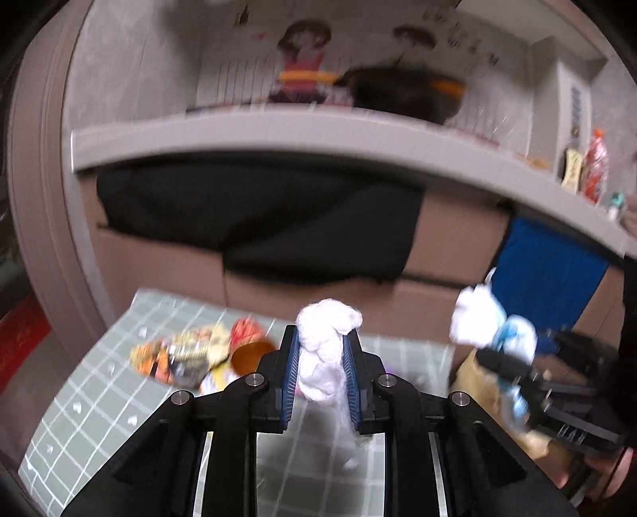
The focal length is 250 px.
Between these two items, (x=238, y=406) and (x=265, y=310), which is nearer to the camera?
(x=238, y=406)

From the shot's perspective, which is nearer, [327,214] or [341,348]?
[341,348]

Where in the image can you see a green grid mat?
(99, 397)

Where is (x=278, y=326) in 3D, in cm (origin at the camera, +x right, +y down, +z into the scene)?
(-7.1, 10.3, 42.0)

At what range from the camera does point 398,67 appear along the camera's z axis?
0.336 metres

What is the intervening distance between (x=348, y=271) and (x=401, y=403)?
10.76 inches

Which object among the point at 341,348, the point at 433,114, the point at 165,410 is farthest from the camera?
the point at 433,114

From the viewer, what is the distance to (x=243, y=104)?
76.6 centimetres

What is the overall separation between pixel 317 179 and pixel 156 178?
0.948 ft

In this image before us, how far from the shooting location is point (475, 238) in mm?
313

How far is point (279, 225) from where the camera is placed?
344 mm

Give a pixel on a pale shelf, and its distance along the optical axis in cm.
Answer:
(278, 135), 27.5 cm

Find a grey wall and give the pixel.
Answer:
(131, 67)

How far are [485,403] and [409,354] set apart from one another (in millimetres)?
164

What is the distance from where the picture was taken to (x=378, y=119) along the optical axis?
0.246m

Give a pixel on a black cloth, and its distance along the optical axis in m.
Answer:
(259, 214), 0.334 m

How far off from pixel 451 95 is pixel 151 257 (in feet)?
2.420

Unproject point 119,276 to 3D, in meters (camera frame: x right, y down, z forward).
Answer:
(-0.543, 0.022, 0.504)

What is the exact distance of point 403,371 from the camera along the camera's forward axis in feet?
1.155

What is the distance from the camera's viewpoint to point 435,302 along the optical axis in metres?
0.374

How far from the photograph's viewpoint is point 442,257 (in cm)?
33.7
